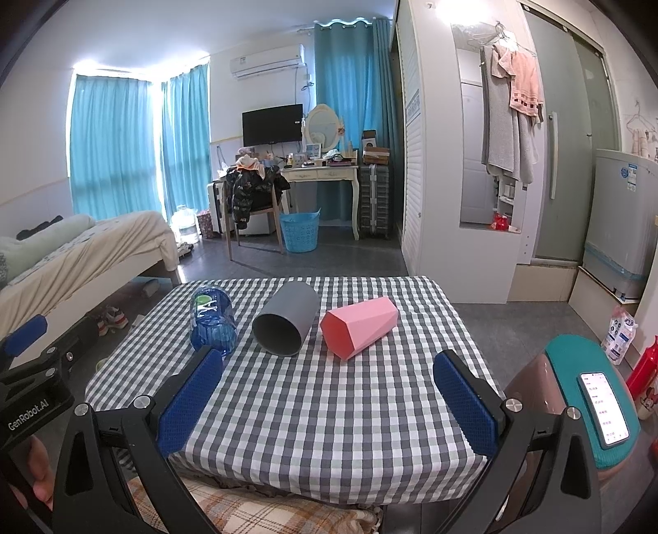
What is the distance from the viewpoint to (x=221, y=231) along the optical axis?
9.000 feet

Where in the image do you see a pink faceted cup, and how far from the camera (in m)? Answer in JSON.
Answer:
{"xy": [360, 327], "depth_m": 0.305}

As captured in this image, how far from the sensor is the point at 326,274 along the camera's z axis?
177.1 cm

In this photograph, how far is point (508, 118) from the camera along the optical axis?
78.5 cm

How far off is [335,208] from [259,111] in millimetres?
1466

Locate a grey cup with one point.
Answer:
(286,325)

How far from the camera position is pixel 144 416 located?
0.053 meters

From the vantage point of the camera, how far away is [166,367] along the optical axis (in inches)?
11.58

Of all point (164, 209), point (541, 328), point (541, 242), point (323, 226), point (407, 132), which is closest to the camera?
point (541, 328)

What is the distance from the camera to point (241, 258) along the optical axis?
210.0 cm

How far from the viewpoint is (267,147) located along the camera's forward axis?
2.579m

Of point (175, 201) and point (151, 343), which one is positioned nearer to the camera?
point (151, 343)

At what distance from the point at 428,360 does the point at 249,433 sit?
237 mm

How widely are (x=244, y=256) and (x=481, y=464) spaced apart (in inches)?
87.66

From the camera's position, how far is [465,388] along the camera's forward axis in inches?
2.93

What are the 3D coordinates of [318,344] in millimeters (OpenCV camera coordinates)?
(-15, 96, 347)

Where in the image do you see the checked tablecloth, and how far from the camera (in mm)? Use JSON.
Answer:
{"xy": [329, 411], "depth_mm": 245}

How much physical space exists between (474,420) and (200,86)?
3951mm

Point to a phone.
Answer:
[603, 411]

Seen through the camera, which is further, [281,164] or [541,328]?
[281,164]

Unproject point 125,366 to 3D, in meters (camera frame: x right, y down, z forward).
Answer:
(-0.316, 0.140, 0.280)
